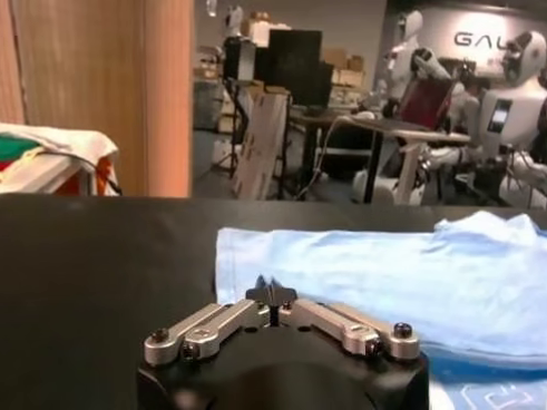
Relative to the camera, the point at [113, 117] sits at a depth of 167 centimeters.
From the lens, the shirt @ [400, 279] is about 39 centimeters away.
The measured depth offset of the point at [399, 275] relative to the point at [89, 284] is 7 centimeters.
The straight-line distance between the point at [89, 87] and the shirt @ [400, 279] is 162 centimeters.
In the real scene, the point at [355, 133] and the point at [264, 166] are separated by 180 centimeters, point to point.
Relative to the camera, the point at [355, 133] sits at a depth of 400 centimeters.
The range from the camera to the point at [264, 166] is 257 centimeters.
